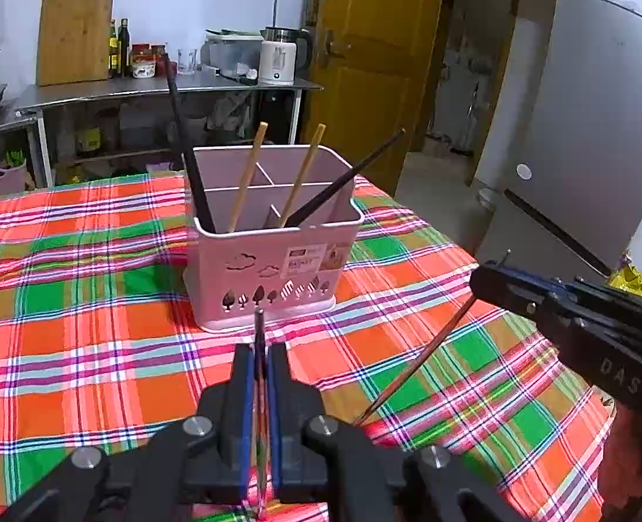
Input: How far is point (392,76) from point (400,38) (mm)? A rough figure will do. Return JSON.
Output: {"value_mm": 223}
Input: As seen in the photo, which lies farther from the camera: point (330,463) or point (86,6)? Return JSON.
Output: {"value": "point (86,6)"}
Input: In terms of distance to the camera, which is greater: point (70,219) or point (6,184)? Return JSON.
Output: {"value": "point (6,184)"}
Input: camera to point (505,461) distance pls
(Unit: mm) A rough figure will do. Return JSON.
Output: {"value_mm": 259}
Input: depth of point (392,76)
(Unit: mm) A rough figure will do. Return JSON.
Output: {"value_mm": 1731}
